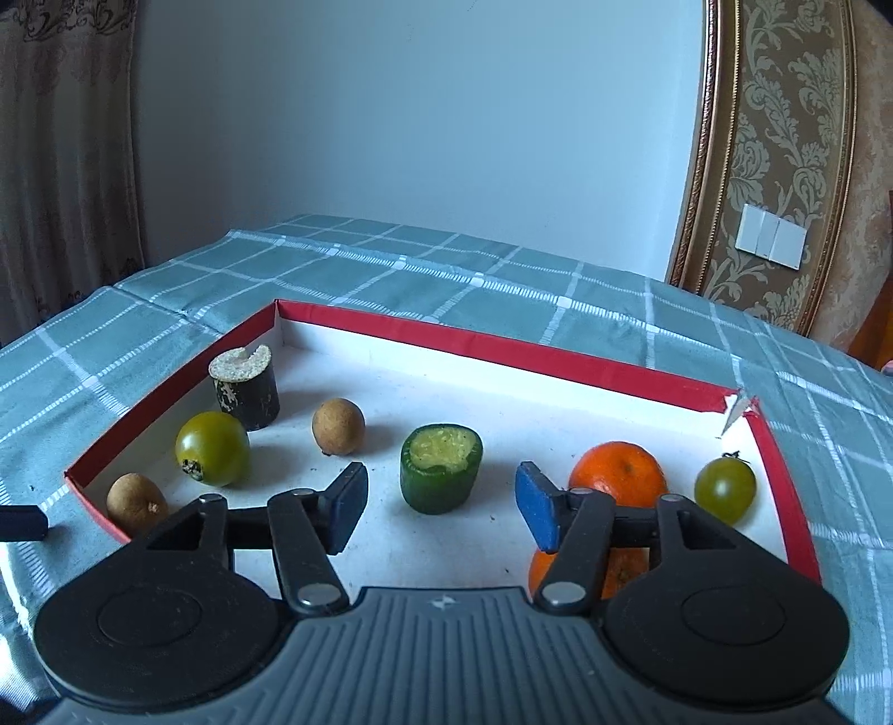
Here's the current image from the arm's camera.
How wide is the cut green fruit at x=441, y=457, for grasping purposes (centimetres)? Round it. I'd estimate 3 centimetres.
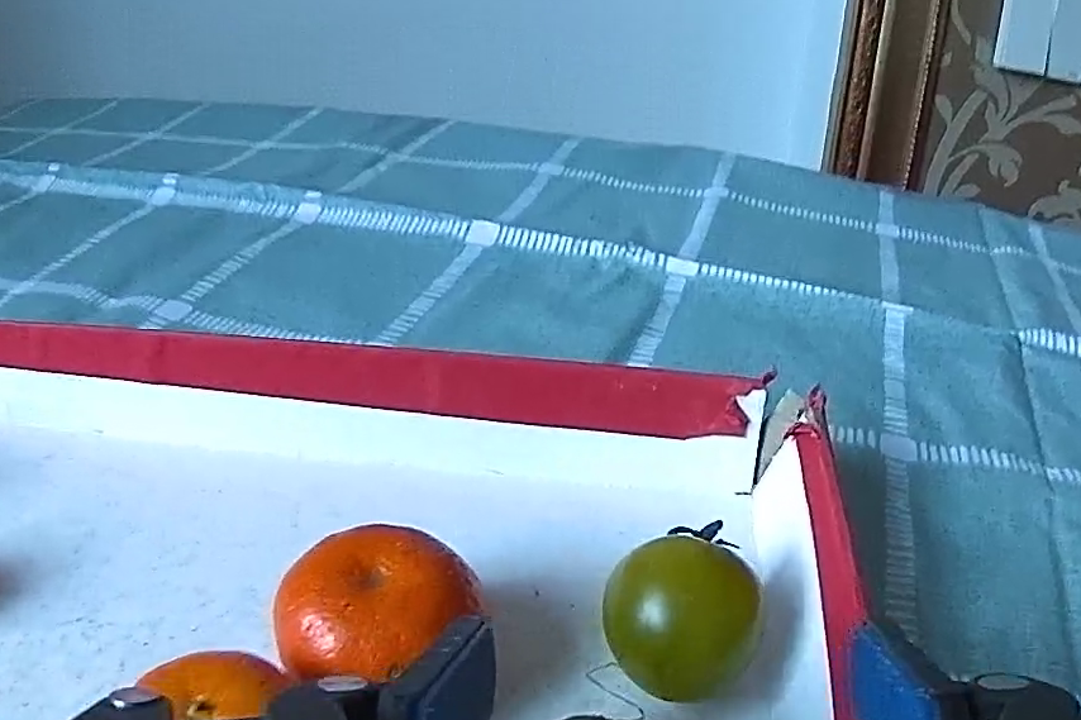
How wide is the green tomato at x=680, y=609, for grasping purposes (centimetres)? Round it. I'd estimate 3 centimetres.
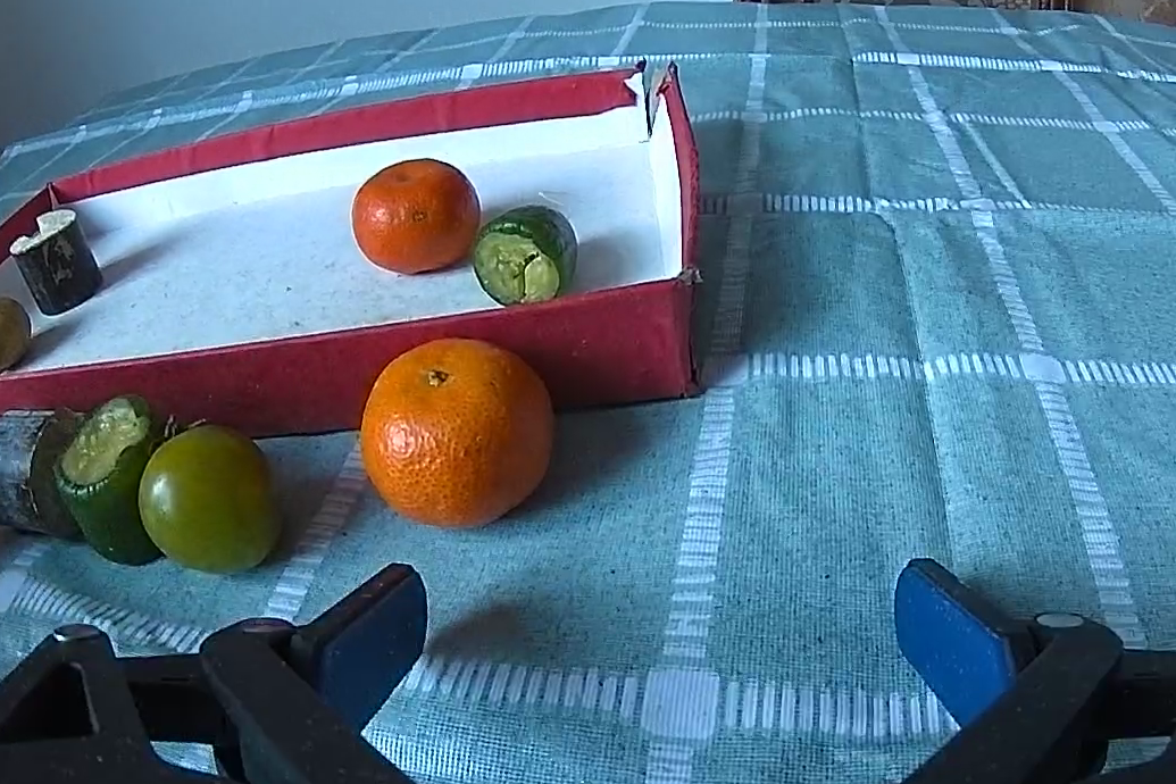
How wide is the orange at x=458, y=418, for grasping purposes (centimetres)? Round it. I'd estimate 4 centimetres.
